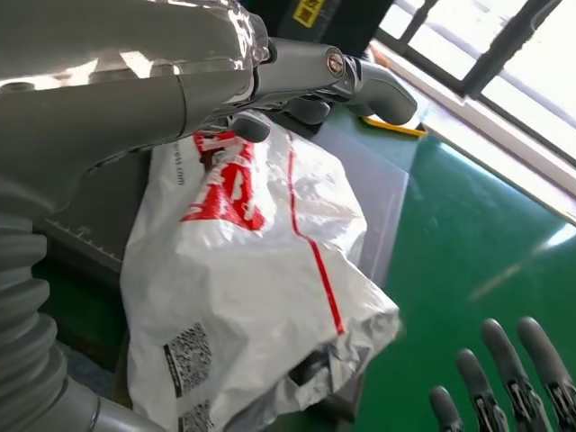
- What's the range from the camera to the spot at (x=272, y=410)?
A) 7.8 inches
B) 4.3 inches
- A
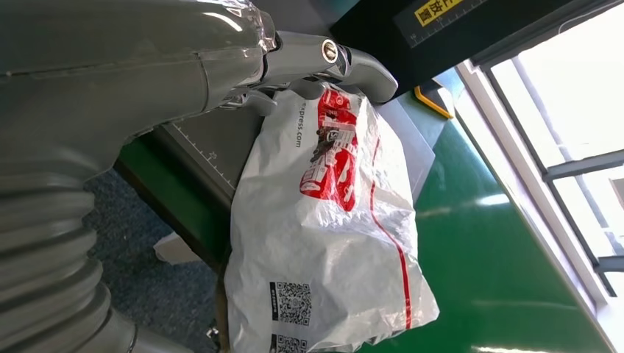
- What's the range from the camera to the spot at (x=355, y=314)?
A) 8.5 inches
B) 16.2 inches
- A
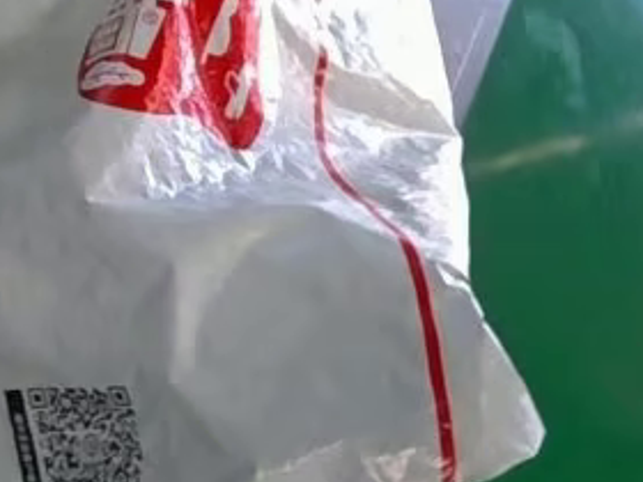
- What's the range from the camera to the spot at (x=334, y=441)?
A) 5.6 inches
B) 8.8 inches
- B
